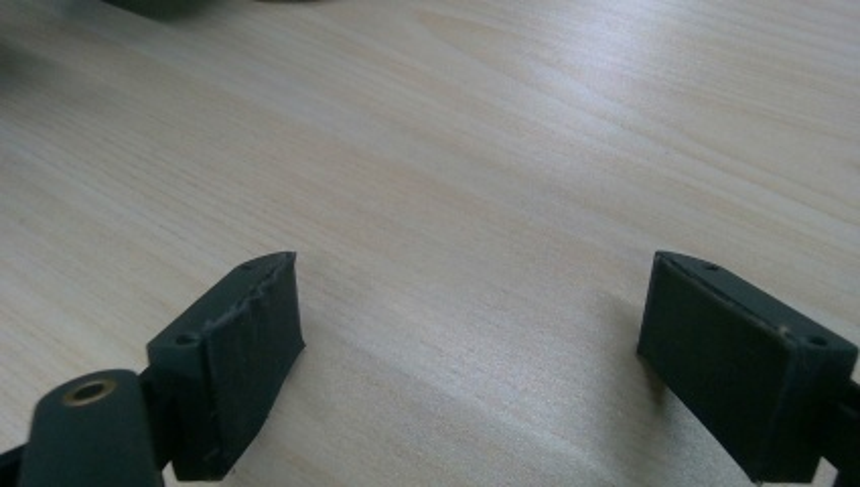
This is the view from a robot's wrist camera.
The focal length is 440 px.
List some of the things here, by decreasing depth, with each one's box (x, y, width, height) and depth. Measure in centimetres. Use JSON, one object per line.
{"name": "dark object", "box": [0, 254, 304, 233], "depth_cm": 7.1}
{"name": "dark object", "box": [639, 252, 221, 233], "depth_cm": 6.9}

